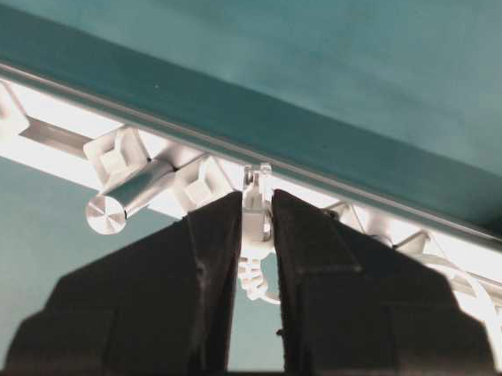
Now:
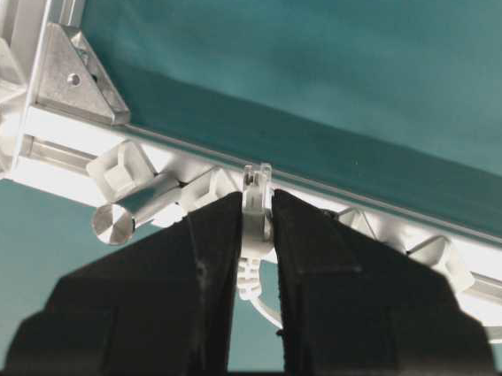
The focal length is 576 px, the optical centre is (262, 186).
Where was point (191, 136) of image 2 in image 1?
[4, 55]
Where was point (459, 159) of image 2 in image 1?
[252, 86]
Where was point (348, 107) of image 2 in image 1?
[148, 31]
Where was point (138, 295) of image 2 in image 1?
on the gripper
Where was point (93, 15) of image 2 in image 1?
out of view
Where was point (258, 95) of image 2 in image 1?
[65, 16]
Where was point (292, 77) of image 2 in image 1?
[95, 0]
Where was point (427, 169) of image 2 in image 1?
[222, 94]
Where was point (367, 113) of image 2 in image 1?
[166, 38]
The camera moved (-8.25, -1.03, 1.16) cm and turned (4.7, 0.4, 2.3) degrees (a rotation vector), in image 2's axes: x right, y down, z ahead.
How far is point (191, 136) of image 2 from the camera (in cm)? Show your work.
In image 1: (4, 55)
Lens distortion: small
Corrected for the turn = (4, 55) rotated by (-4.7, -0.4, -2.3) degrees = (-1, 114)
Disparity in x = -1 - 191 = -192 px
Pixels from centre = -1 - 262 = -263 px
Depth = (focal length · move right - pixels from centre · move ahead) / disparity = (576 · (-8.25) - (-263) · 1.16) / (-192) = (-4752 - (-305.08)) / (-192) = -4446.92 / (-192) = 23.2 cm
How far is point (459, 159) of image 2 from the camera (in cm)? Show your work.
In image 1: (252, 86)
Lens distortion: small
Corrected for the turn = (252, 86) rotated by (-4.7, -0.4, -2.3) degrees = (245, 135)
Disparity in x = 245 - 459 = -214 px
Pixels from centre = 245 - 262 = -17 px
Depth = (focal length · move right - pixels from centre · move ahead) / disparity = (576 · (-8.25) - (-17) · 1.16) / (-214) = (-4752 - (-19.72)) / (-214) = -4732.28 / (-214) = 22.1 cm
